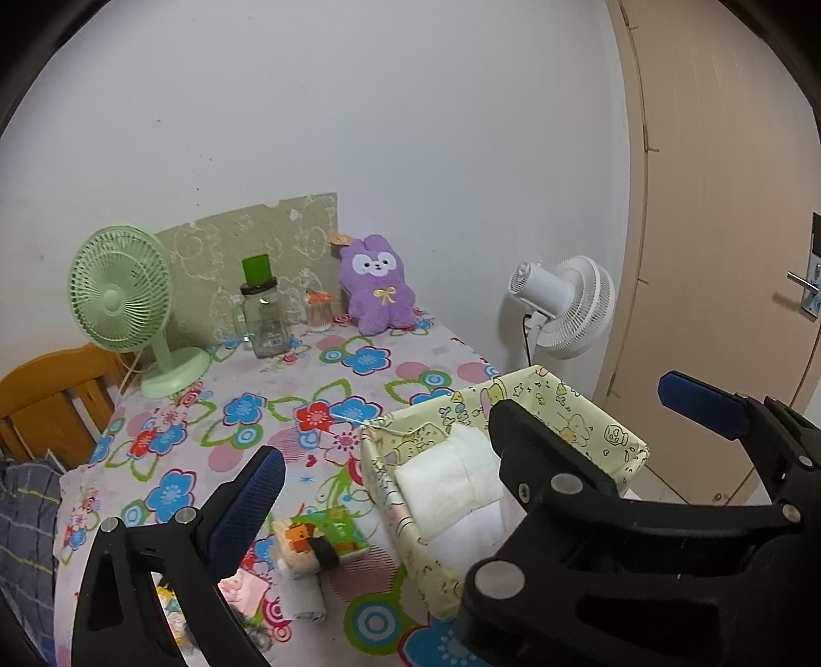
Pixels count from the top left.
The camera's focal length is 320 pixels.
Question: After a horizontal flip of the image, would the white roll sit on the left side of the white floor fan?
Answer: no

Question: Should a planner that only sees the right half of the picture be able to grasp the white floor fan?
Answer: yes

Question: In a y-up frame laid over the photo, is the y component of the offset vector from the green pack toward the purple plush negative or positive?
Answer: positive

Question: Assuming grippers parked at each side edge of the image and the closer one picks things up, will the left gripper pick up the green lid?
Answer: yes

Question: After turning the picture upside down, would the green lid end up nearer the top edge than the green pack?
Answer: no

